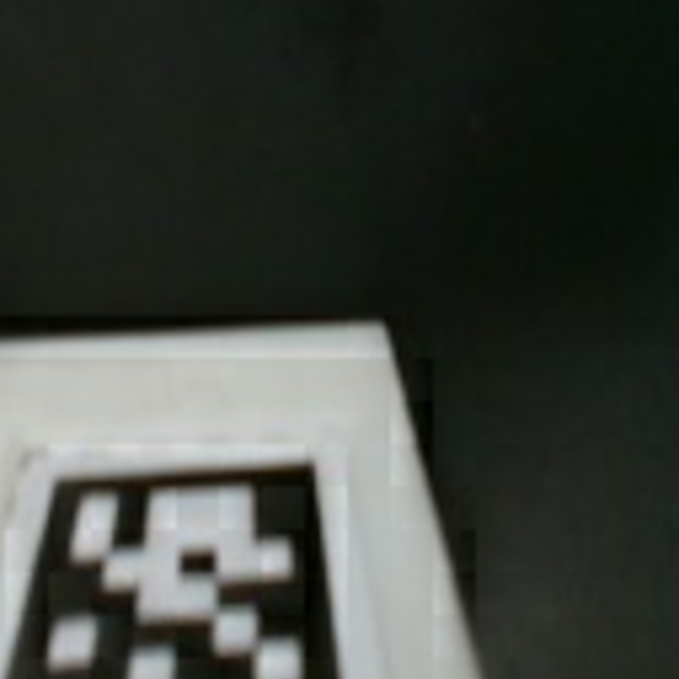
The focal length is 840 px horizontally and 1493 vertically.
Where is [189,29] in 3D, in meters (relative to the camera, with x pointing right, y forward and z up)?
(-0.014, 0.076, 0.016)

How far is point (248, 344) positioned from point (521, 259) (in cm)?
2.7

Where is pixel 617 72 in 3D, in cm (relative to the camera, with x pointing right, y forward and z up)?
(2.6, 8.2, 1.4)

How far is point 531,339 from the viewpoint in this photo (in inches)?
3.39

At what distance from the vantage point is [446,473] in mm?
88

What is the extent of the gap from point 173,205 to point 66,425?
1.5 centimetres

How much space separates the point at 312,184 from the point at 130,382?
0.02 m

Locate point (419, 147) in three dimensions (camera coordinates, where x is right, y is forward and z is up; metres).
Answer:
(0.007, 0.081, 0.010)

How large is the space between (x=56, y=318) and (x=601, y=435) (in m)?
0.06

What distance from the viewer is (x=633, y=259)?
0.09 metres

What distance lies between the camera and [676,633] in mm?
95

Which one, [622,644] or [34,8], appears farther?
[622,644]

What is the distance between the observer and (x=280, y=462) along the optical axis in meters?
0.07

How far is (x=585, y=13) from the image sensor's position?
80 mm

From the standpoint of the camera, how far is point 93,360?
0.253ft

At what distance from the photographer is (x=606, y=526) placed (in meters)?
0.09

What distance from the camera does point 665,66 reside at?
0.270ft

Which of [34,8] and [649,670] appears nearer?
[34,8]
